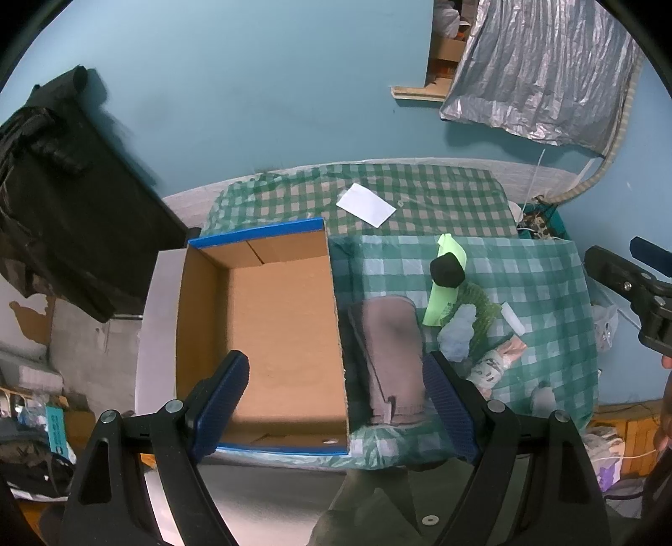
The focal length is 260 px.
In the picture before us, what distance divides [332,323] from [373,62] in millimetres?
684

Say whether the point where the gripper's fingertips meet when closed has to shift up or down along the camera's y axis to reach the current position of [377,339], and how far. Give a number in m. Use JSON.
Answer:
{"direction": "down", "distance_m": 0.045}

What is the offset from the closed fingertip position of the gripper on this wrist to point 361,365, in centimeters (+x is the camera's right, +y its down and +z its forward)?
(3.9, 8.2, 21.9)

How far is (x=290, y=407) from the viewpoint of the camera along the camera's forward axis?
0.353 metres

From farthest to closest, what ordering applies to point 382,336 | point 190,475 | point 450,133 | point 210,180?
point 210,180, point 450,133, point 382,336, point 190,475

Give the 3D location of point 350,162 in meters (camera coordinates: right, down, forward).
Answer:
(0.059, -0.449, 0.888)

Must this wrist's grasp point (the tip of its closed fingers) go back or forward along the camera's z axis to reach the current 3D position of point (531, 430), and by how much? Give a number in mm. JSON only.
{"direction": "back", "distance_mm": 74}

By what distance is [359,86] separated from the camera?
0.588 m

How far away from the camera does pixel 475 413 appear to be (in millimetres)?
67

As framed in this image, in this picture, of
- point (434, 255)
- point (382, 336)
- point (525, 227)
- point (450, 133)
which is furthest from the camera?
point (525, 227)

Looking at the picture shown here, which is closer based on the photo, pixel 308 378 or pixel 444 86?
pixel 308 378

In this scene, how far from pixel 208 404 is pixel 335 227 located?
814 millimetres

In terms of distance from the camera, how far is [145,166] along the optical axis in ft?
2.421

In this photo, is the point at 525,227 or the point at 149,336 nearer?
the point at 149,336

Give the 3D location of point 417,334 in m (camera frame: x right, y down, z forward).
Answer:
(0.120, 0.074, 0.353)

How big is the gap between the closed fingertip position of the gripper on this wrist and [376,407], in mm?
232

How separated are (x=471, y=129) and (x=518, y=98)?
238mm

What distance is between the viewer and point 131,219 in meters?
0.745

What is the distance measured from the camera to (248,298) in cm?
42.6

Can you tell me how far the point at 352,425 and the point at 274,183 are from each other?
85.6cm

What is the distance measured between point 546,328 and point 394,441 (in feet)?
1.126

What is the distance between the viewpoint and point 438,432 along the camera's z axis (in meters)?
0.320

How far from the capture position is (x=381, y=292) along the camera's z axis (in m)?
0.412

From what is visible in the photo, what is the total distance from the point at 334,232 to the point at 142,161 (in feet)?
2.687

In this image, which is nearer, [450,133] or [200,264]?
[200,264]

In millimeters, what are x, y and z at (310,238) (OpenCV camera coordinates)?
(-35, -66, 379)

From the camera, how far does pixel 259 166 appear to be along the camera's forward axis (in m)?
0.871
